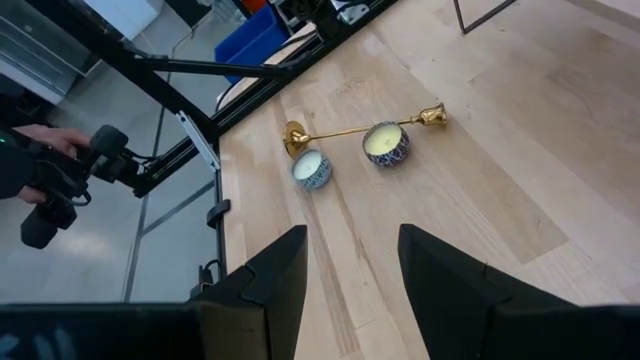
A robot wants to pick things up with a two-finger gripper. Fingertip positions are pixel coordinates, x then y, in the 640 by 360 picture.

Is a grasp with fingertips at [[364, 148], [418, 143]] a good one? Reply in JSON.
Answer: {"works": true}

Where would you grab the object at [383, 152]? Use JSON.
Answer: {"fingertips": [[365, 166], [414, 133]]}

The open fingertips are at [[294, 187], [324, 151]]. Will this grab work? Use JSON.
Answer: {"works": true}

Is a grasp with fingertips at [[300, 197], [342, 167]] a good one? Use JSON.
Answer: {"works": false, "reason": "slips"}

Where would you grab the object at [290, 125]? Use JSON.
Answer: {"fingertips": [[290, 178], [325, 147]]}

